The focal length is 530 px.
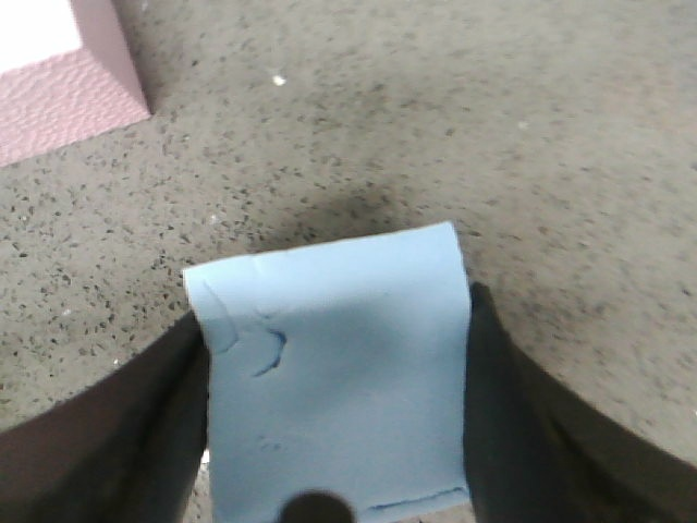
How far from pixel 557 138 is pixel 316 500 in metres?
0.180

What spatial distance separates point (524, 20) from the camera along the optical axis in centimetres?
21.6

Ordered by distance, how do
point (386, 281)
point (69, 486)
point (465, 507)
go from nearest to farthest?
1. point (69, 486)
2. point (386, 281)
3. point (465, 507)

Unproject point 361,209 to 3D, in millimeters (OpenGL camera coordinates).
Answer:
(4, 11, -207)

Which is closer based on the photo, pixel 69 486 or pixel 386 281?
pixel 69 486

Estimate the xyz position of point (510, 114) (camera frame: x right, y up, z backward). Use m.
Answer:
(0.064, 0.048, -0.213)

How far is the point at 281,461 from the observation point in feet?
0.356

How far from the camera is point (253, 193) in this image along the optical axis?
205 millimetres

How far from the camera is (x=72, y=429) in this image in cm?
7.1

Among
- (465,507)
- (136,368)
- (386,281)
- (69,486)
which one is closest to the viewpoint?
(69,486)

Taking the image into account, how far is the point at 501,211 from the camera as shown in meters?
0.209

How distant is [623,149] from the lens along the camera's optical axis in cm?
21.4

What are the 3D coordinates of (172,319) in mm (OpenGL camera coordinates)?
(-66, -31, -199)

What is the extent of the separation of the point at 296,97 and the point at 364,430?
0.454ft

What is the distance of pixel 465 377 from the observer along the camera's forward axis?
114 millimetres

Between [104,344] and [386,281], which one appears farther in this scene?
[104,344]

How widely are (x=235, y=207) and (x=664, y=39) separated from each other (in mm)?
186

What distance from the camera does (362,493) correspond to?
110mm

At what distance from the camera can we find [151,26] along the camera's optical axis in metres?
0.208

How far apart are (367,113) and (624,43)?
0.356 feet

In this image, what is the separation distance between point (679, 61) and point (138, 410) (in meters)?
0.236

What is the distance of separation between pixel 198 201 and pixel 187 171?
0.040 feet

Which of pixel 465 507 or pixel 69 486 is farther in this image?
pixel 465 507
